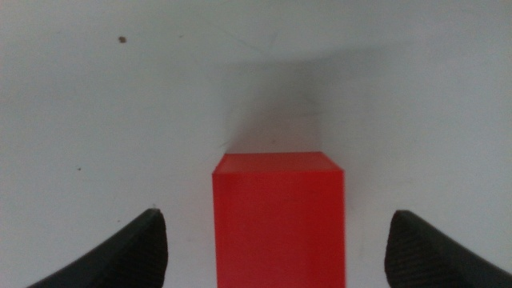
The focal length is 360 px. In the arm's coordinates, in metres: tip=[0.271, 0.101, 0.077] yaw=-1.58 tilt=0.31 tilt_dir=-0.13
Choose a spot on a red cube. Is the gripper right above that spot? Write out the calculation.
Red cube: at (280, 218)
Going straight down, the gripper lands at: (270, 235)
Offset right in the picture ≈ 0.004 m
Offset up in the picture ≈ 0.006 m
Picture right, in the arm's axes = (cos(yaw), sin(yaw)) = (cos(-1.58), sin(-1.58)) = (-0.009, -1.000)
Picture up, in the arm's axes = (-sin(yaw), cos(yaw)) = (1.000, -0.009)
Move = offset right · picture right + offset up · picture up = 0.004 · (-0.009, -1.000) + 0.006 · (1.000, -0.009) = (0.006, -0.004) m
New position = tip + move = (0.271, 0.101) + (0.006, -0.004) = (0.277, 0.097) m
Distance to move = √(0.006² + (-0.004)²) = 0.007 m
Lined up (within 0.02 m)? 0.007 < 0.02, so yes
